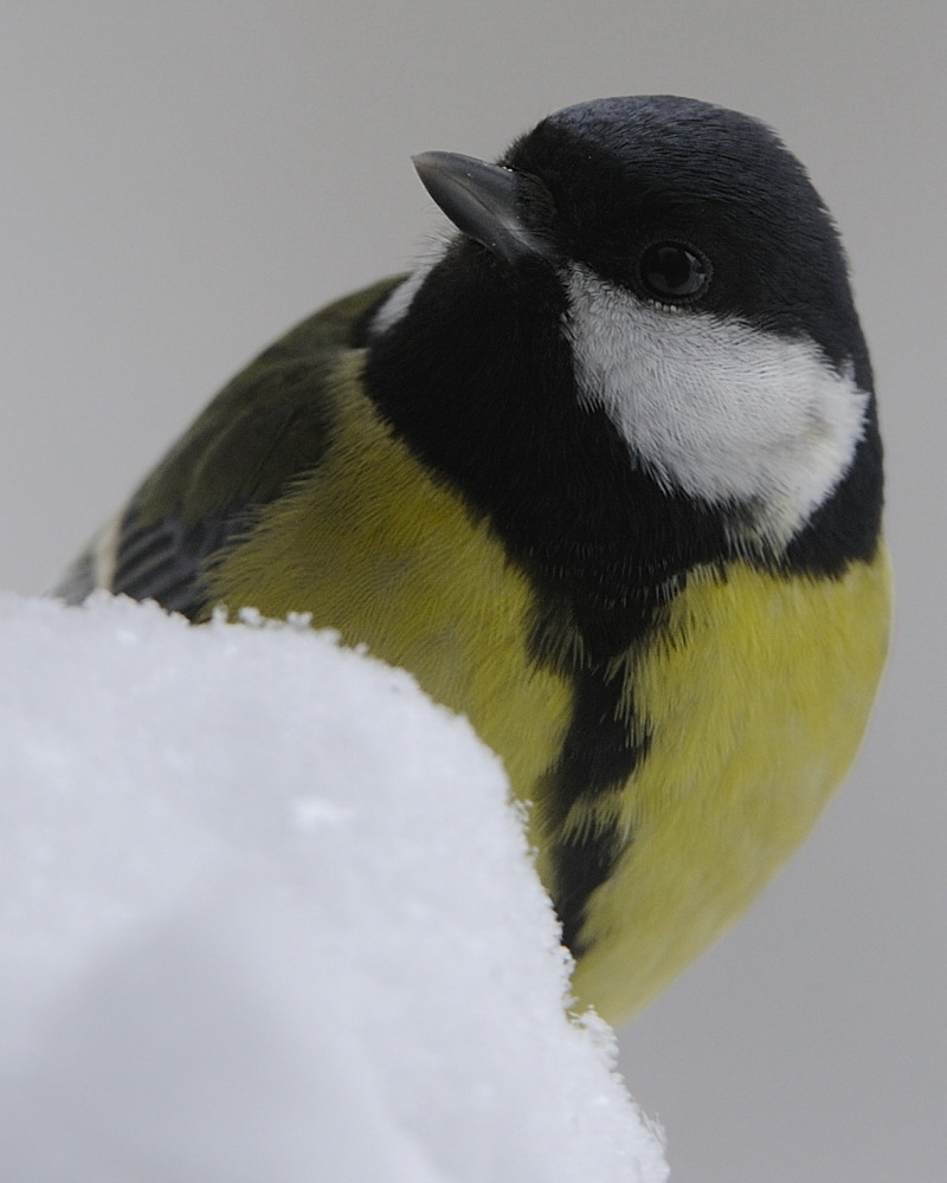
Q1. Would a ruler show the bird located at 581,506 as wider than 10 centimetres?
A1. No.

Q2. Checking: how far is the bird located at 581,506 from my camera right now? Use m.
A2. 0.162 metres.

